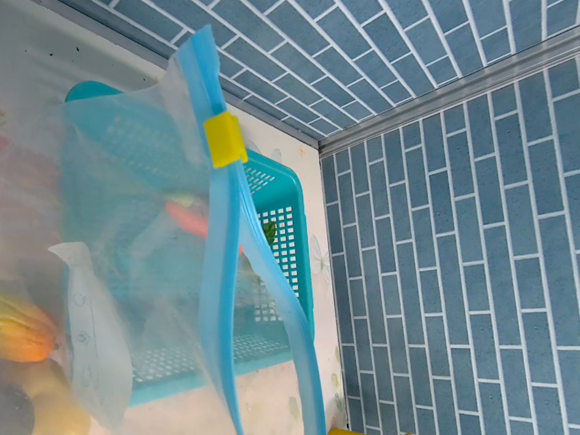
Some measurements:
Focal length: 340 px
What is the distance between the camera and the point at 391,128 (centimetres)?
84.6

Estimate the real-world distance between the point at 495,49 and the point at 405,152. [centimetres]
21.7

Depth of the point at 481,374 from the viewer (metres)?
0.693

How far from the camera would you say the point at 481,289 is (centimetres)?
71.5

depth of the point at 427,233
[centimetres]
78.3

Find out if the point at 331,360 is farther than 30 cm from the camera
Yep.

